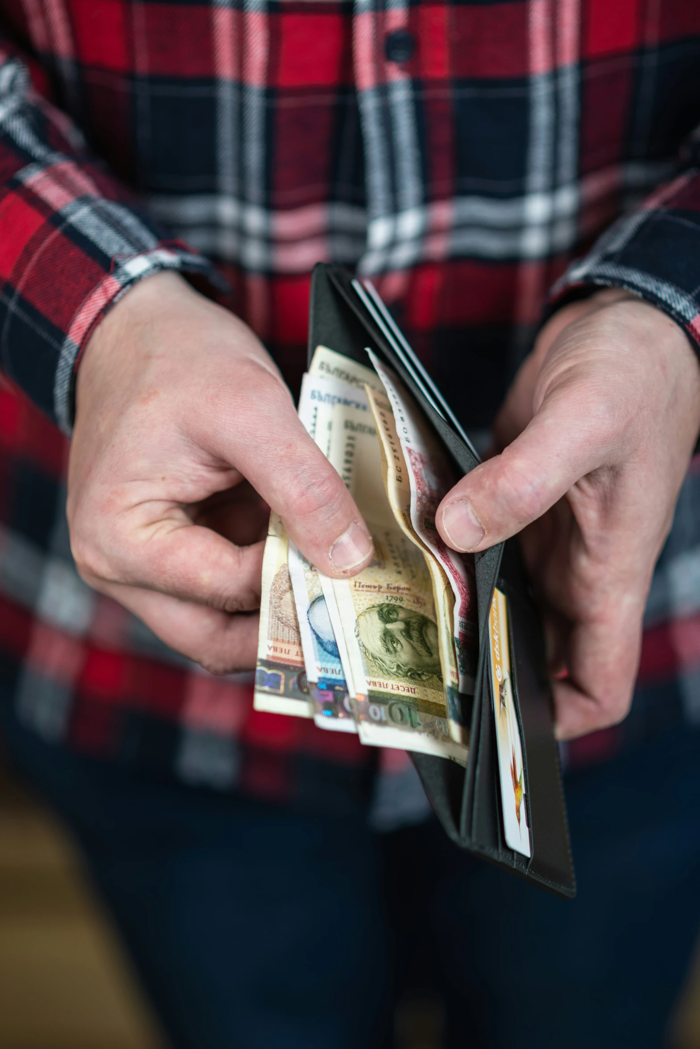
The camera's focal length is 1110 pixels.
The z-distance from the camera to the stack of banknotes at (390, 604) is 14 inches.
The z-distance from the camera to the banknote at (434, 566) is 12 inches.
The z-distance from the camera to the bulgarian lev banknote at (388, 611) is 14 inches.
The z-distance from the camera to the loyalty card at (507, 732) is 12 inches.
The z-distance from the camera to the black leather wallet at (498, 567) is 12 inches.
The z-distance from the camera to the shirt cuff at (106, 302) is 13 inches.
